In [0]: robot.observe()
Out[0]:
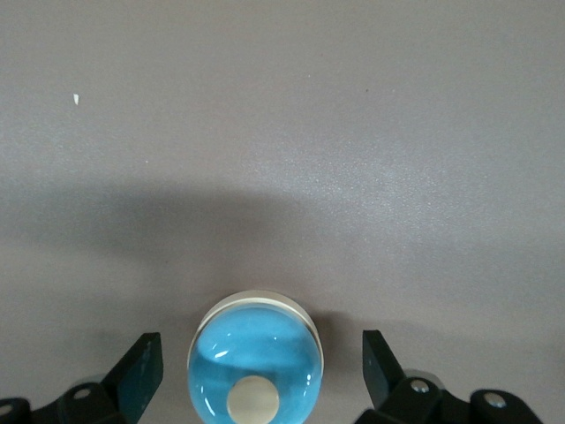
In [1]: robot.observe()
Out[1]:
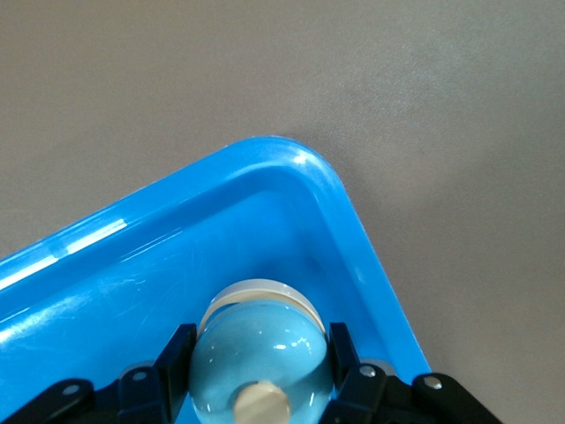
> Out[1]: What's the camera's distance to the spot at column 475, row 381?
19.3 centimetres
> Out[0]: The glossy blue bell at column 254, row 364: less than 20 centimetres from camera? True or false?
True
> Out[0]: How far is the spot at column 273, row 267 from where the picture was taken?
16.8 centimetres
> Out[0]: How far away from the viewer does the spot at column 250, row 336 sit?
13.9 centimetres
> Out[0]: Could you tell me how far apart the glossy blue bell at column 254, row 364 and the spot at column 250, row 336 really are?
1.0 centimetres
